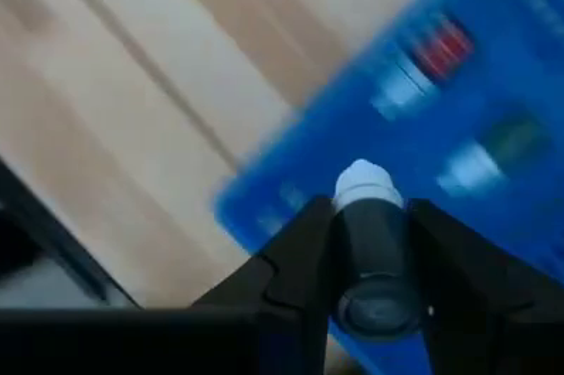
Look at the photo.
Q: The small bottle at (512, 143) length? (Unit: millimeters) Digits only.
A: 51
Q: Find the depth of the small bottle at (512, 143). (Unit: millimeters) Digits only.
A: 205
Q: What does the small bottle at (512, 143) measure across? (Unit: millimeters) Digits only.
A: 22
